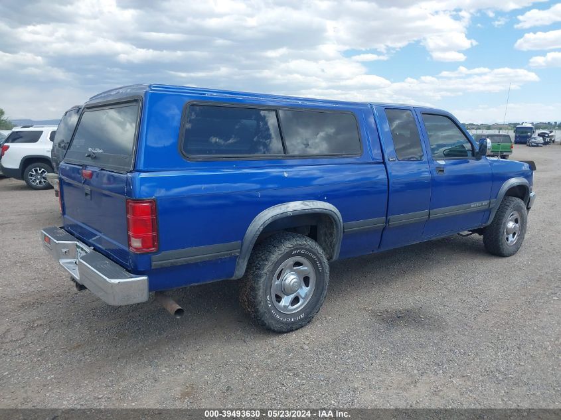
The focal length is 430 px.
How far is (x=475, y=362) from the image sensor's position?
3.26m

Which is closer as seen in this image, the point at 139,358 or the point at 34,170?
the point at 139,358

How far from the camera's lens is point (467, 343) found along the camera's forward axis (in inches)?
140

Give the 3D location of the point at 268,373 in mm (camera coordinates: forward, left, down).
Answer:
(3115, 87, 1193)

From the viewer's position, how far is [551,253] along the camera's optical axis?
19.7 feet

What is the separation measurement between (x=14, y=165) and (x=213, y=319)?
33.2ft

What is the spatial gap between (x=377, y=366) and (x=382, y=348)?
0.92ft

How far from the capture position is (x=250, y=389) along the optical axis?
9.62ft

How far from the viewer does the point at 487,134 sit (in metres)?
26.8

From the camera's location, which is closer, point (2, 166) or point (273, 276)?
point (273, 276)

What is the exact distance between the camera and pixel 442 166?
474cm

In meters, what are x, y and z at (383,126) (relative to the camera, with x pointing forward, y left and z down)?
(4.35, -1.05, -0.85)

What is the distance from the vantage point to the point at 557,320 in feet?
13.0

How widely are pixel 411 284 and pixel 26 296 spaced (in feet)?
13.5

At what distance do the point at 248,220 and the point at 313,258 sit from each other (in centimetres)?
77

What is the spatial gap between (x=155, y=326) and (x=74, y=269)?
2.84 feet

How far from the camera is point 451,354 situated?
3.38 metres

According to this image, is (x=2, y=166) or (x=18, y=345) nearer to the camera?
(x=18, y=345)

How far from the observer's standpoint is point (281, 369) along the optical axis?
125 inches

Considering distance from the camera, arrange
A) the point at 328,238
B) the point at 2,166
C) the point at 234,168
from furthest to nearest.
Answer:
1. the point at 2,166
2. the point at 328,238
3. the point at 234,168

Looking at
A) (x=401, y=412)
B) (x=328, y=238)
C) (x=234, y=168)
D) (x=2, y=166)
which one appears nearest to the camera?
(x=401, y=412)

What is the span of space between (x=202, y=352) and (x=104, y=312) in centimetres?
125

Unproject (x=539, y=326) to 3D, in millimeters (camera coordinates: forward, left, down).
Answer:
(3840, -2322, 1048)
